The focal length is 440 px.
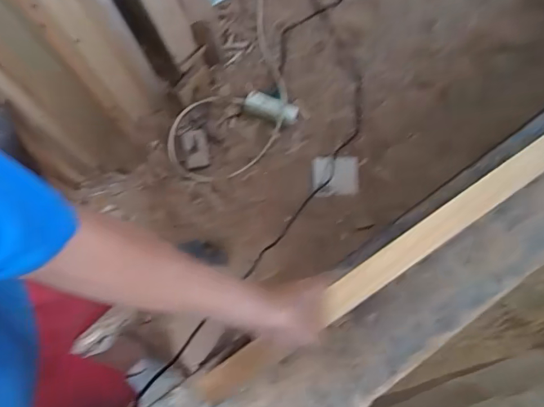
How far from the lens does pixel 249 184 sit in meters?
1.33

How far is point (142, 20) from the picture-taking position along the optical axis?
1.27 metres

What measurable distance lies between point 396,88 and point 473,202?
94.5cm

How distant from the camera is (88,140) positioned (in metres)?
1.20

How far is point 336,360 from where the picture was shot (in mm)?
639

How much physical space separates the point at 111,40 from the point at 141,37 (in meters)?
0.15

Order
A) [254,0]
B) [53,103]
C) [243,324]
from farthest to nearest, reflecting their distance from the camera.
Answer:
1. [254,0]
2. [53,103]
3. [243,324]

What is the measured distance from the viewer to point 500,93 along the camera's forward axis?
4.638 feet

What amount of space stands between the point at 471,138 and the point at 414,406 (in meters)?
0.81

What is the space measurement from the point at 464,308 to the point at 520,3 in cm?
128.5

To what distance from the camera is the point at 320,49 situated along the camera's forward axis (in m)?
1.42

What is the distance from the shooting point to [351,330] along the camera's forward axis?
0.64 m

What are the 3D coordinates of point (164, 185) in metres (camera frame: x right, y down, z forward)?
(-0.329, -0.054, 1.338)

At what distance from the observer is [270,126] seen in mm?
1368

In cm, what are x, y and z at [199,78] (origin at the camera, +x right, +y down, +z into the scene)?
(-22.3, -38.4, 134.4)

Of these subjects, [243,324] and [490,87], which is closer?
[243,324]

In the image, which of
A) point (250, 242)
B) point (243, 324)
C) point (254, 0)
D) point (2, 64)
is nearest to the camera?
point (243, 324)

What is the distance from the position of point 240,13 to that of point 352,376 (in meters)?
1.32

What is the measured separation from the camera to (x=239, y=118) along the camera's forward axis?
136.1 centimetres

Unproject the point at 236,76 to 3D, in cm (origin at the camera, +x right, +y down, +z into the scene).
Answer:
(-11.7, -41.7, 142.4)

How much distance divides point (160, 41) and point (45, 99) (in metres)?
0.40

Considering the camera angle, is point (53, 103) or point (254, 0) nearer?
point (53, 103)

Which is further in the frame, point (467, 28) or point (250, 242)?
point (467, 28)
